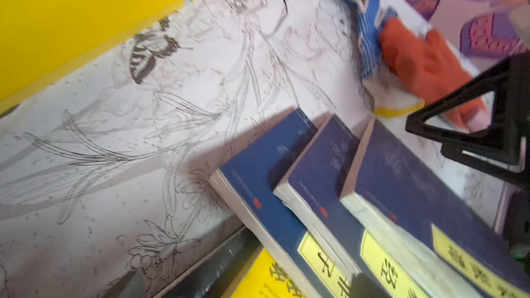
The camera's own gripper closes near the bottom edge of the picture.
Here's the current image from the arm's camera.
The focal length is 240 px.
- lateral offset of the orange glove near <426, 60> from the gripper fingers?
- 22.6 cm right
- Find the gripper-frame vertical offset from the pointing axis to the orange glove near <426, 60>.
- 4.5 cm up
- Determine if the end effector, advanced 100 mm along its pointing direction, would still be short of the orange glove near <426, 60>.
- yes
